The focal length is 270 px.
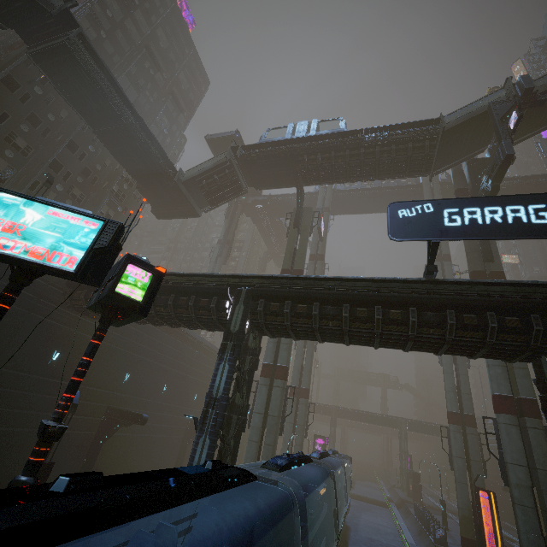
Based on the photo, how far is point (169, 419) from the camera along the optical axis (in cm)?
2808

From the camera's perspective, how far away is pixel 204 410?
39.4ft

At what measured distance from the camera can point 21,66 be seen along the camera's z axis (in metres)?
23.7

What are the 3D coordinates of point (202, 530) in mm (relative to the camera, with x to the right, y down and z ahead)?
(-1452, 5290, 5633)

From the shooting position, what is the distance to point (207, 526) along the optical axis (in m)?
5.67

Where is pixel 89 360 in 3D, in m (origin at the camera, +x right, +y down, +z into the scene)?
(-4.89, 2.30, 7.26)

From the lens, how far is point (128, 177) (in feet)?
114

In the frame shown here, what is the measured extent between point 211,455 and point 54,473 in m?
14.9

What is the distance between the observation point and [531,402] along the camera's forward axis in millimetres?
16375

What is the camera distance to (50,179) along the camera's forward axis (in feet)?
65.2

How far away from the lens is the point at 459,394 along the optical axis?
26203 mm

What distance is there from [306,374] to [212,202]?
21.9 m

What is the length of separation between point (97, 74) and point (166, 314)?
64.6 ft

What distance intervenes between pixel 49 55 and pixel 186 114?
98.2ft

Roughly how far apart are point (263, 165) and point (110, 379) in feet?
78.8

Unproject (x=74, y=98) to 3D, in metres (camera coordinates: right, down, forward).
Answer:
(-16.44, -14.46, 22.62)

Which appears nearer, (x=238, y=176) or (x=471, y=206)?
(x=471, y=206)

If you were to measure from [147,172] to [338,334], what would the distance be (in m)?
26.1

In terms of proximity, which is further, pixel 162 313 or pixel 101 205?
pixel 101 205

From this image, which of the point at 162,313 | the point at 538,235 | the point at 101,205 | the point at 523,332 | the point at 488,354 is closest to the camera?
the point at 538,235

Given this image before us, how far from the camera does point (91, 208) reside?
30.3 meters

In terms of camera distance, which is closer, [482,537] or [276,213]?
[482,537]

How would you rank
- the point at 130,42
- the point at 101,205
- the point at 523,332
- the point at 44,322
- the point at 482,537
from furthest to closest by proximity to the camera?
the point at 130,42 > the point at 101,205 > the point at 482,537 > the point at 44,322 > the point at 523,332
